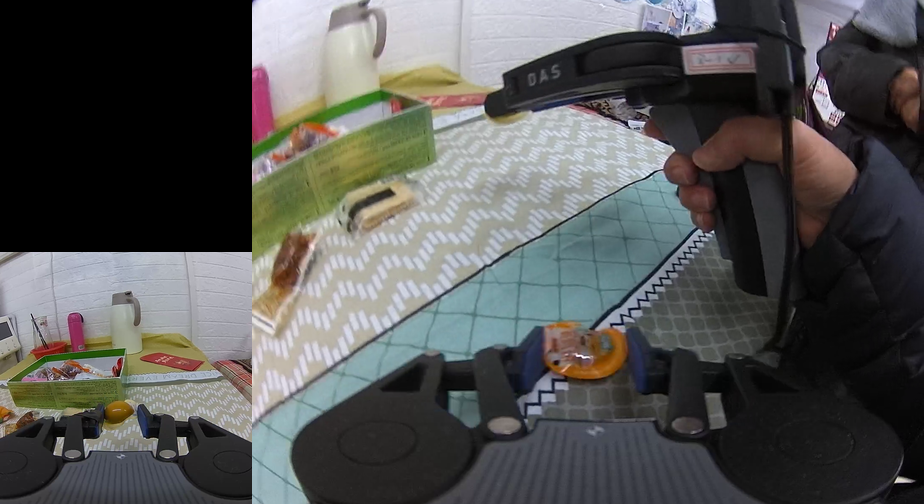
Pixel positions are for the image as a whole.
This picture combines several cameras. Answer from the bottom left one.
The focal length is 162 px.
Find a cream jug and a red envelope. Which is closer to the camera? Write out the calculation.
Cream jug: at (126, 324), depth ~ 64.5 cm
Red envelope: at (171, 361), depth ~ 54.4 cm
Comparison: 54.4 < 64.5
Answer: red envelope
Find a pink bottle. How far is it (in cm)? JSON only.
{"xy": [76, 332], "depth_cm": 71.4}
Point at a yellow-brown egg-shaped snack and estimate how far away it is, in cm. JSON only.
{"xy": [118, 414], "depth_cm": 12.5}
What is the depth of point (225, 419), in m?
0.238
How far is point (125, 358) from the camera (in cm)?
40.3
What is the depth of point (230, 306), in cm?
65.9
